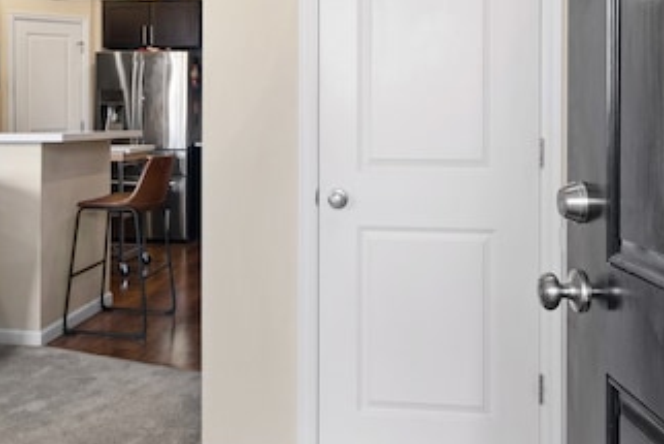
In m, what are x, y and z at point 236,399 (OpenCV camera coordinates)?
(-0.32, 0.57, 2.46)

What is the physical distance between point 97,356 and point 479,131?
2.30m

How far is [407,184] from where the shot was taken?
7.63 ft

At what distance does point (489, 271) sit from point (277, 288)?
0.68 meters

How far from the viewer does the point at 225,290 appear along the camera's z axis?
8.01 feet

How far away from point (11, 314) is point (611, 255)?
11.8 feet

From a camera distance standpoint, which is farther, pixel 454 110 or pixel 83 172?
pixel 83 172

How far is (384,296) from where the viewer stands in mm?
2374

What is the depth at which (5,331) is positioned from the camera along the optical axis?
12.5ft

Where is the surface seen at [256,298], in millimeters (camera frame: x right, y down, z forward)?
(-248, 245, 2433)

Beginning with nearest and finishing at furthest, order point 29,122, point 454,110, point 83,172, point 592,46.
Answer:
point 592,46
point 454,110
point 83,172
point 29,122

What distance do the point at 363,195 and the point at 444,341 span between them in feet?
1.71

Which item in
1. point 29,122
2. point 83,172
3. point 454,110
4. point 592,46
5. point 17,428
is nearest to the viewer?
point 592,46

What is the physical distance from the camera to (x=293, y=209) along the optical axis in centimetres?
238

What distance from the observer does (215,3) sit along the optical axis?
7.62 feet

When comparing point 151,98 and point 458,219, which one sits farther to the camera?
point 151,98

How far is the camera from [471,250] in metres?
2.32

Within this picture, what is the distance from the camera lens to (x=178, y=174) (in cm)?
683

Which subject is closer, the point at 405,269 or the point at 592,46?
the point at 592,46

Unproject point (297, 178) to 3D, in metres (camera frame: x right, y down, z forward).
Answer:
(-0.11, -0.14, 2.36)

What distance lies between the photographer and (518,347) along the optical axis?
7.66 feet

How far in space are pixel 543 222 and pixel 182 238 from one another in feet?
16.6

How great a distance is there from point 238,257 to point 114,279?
3149 millimetres
